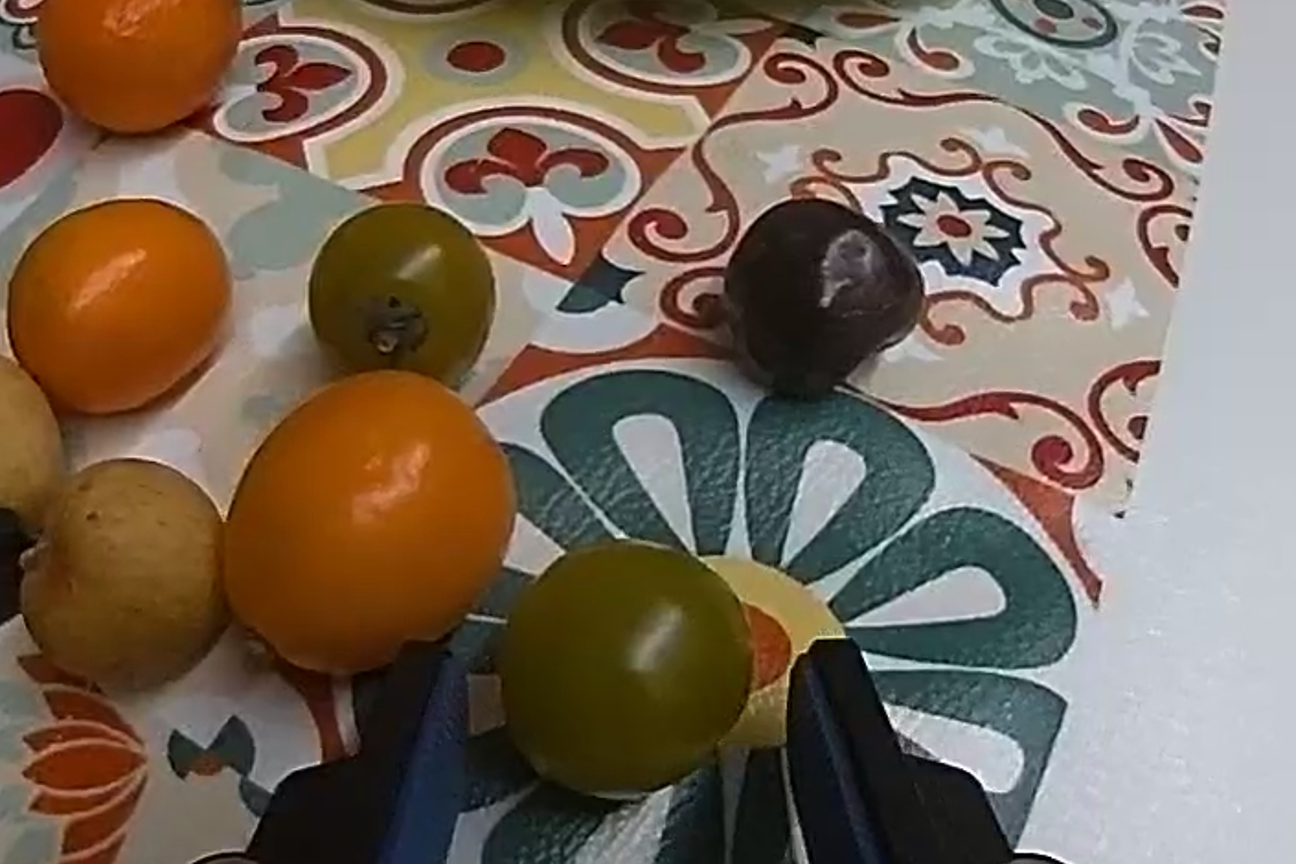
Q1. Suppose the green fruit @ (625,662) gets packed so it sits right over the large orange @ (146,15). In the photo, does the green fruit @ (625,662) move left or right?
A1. left

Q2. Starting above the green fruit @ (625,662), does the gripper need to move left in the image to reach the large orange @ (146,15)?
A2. yes

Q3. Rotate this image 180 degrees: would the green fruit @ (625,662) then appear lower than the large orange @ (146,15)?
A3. no

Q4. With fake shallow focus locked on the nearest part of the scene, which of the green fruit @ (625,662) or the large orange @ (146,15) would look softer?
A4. the large orange

